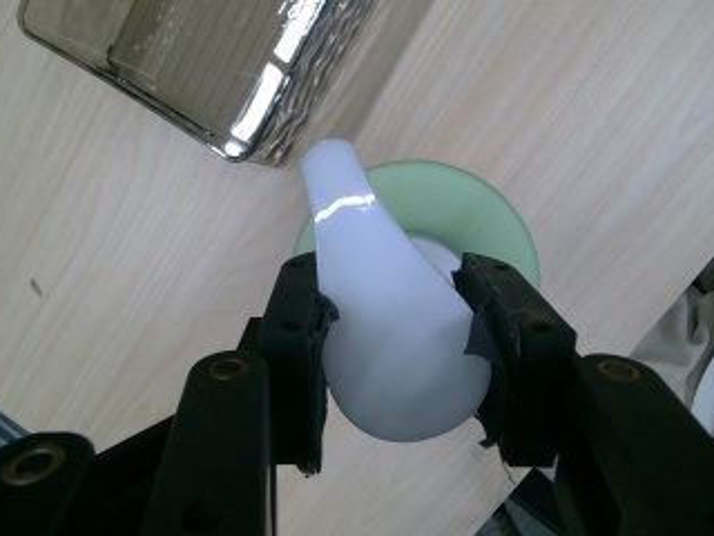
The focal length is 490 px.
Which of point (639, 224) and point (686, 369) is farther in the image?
point (686, 369)

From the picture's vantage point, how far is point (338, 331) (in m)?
0.096

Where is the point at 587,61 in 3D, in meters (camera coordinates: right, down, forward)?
(0.145, -0.129, 0.303)

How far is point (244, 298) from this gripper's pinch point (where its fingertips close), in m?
0.256

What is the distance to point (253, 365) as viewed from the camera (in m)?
0.072

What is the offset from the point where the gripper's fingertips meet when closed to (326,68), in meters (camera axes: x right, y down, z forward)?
(-0.027, -0.131, 0.184)

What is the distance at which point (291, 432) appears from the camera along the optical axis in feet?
0.263

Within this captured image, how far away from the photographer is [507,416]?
80mm

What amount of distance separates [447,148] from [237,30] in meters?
0.162

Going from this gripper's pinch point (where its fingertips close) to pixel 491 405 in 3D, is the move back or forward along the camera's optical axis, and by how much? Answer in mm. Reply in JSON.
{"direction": "back", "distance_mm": 25}

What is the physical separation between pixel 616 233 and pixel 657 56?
0.110 m

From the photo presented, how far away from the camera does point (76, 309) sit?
371 millimetres

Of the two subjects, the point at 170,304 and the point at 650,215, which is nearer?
the point at 650,215

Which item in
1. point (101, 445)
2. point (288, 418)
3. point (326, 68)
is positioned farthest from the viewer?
point (101, 445)

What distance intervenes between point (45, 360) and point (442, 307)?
1.301 ft

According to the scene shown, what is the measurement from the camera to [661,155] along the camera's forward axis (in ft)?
1.003

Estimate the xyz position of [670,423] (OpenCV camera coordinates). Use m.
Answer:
(0.038, 0.019, 0.059)

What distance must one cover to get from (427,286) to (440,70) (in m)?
0.259

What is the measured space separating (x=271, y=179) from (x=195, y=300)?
106 millimetres

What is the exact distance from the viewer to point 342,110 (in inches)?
12.83

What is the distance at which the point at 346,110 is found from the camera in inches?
12.82

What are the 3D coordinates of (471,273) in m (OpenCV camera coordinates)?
(0.026, 0.001, 0.111)

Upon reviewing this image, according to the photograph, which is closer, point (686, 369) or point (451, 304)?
point (451, 304)

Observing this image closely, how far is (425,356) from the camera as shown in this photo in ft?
0.301

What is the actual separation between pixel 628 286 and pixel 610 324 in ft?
0.091

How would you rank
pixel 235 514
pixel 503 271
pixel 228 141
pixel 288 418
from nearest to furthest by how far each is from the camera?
1. pixel 235 514
2. pixel 288 418
3. pixel 503 271
4. pixel 228 141

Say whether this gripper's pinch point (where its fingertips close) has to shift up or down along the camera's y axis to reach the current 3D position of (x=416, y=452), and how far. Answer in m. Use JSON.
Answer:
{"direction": "down", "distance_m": 0.128}
